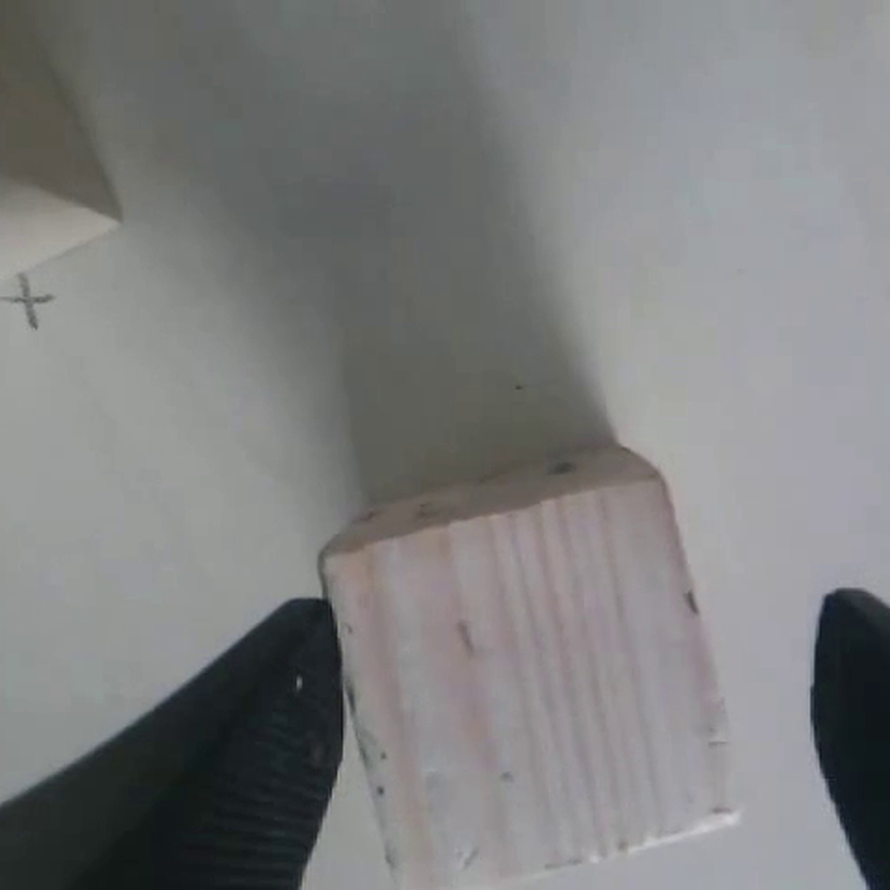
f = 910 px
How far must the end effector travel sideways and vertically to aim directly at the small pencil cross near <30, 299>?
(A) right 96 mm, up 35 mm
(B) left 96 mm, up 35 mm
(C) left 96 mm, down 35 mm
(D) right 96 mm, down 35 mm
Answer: (B) left 96 mm, up 35 mm
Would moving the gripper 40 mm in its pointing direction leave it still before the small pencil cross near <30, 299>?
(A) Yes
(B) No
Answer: (A) Yes
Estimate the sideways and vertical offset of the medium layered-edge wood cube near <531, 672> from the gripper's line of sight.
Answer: left 6 mm, down 2 mm
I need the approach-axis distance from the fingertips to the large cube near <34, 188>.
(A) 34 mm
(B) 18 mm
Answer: (A) 34 mm
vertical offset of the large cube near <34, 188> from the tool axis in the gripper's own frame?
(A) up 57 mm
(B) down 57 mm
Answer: (A) up 57 mm
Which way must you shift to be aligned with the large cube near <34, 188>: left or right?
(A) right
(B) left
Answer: (B) left
